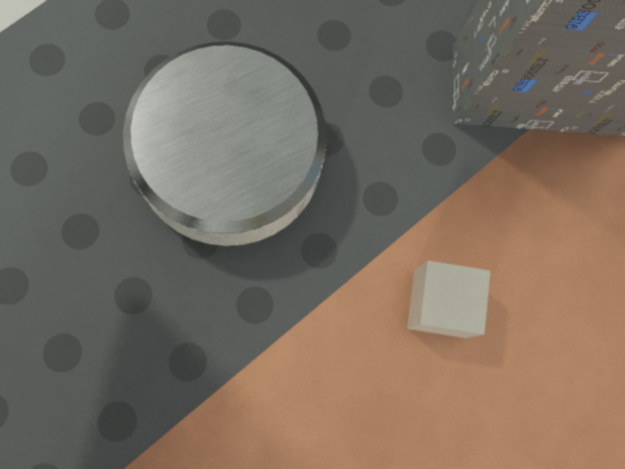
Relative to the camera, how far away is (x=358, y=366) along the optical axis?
296 mm

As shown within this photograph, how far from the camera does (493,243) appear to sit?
312 mm

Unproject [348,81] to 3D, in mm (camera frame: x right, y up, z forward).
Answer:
(17, 74, 324)

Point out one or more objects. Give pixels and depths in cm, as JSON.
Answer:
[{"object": "block", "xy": [449, 300], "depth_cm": 27.8}]

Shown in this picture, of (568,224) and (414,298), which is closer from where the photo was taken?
(414,298)

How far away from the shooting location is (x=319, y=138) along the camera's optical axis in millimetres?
281

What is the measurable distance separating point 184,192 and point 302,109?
6.0 cm

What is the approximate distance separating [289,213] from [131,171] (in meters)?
0.067

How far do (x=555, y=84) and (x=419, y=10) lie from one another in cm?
9.0

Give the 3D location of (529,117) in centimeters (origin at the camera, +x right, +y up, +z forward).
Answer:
(10.0, 5.4, 31.0)

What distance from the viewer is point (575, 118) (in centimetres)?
30.9

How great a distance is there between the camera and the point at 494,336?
0.303 meters

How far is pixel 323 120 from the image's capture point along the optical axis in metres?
0.285

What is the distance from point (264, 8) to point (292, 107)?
0.250 feet

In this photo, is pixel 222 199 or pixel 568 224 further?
pixel 568 224

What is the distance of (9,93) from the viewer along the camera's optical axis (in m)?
0.312

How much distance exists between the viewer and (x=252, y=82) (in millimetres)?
283

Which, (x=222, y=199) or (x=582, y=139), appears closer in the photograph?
(x=222, y=199)
